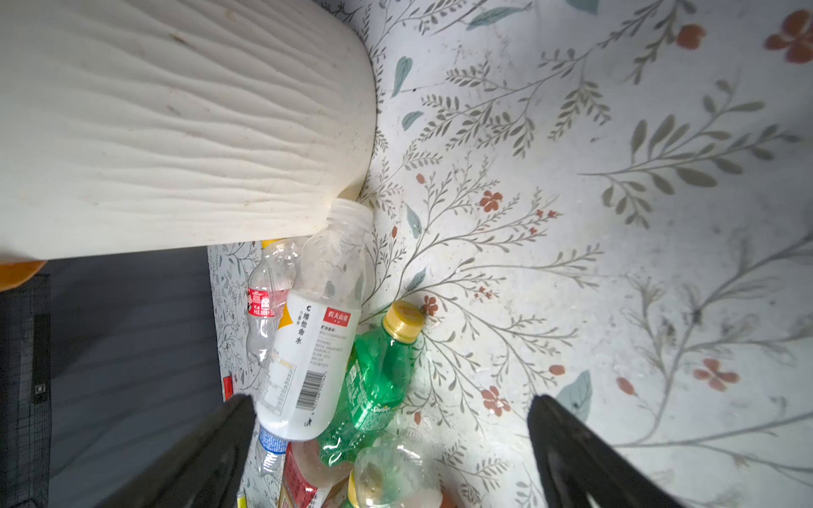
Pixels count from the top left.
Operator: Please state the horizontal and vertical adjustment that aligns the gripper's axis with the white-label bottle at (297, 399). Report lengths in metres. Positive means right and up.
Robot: -0.07, -0.11
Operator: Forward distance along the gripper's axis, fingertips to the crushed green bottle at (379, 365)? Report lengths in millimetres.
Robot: 102
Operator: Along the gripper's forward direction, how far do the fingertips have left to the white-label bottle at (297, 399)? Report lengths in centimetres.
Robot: 8
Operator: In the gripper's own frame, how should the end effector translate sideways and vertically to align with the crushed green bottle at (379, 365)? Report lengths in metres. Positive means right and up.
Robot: -0.01, -0.09
